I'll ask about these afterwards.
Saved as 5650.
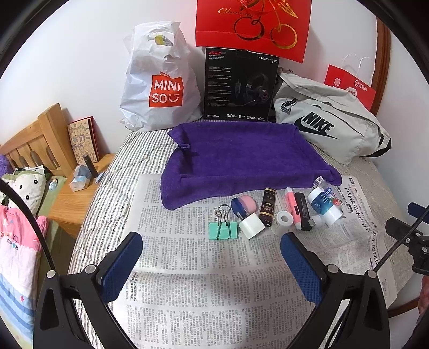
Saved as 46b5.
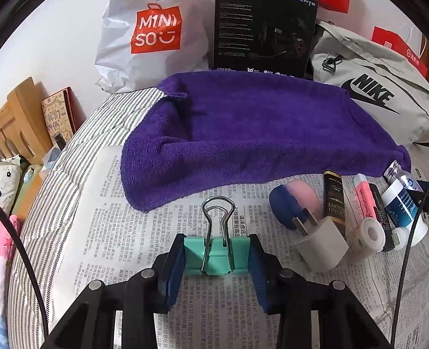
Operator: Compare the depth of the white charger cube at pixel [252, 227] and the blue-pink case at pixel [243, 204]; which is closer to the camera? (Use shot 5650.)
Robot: The white charger cube.
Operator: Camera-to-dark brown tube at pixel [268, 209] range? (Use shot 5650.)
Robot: 26.5 centimetres.
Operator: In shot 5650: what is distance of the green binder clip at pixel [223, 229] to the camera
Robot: 23.6 centimetres.
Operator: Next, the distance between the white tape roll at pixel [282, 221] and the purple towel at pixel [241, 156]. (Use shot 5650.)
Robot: 18.9 centimetres.
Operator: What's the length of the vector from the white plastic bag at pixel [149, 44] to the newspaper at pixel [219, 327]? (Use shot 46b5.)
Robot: 36.6 centimetres.
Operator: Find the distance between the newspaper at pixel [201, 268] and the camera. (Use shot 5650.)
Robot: 20.3 centimetres.
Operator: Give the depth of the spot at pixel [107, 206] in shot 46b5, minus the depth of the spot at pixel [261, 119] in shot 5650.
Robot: -35.3 centimetres.
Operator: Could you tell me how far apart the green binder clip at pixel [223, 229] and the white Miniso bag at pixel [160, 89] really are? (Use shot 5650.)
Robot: 35.1 centimetres.
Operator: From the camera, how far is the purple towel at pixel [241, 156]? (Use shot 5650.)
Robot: 36.7 centimetres.
